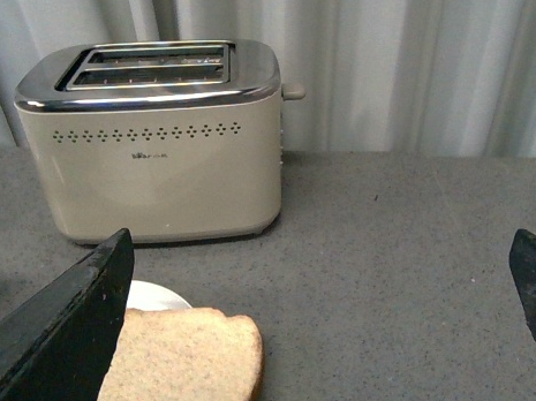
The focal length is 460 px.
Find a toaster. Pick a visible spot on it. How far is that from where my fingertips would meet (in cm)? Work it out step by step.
Where the fingertips would meet: pixel (310, 241), depth: about 10.0 cm
Toaster: pixel (155, 137), depth: about 42.1 cm
Forward = object depth - fingertip depth = 42.1 - 10.0 = 32.1 cm
Right of the fingertips: about -11.8 cm
Down from the fingertips: about -2.3 cm
Straight-line distance = sqrt(forward^2 + right^2 + down^2) = sqrt(32.1^2 + (-11.8)^2 + (-2.3)^2) = 34.3 cm
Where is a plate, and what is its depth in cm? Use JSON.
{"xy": [148, 296], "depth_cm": 42.9}
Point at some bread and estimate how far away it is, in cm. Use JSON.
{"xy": [186, 357], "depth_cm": 35.6}
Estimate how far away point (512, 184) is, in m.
0.595
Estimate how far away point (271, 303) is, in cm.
43.6
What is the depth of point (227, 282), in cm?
45.9
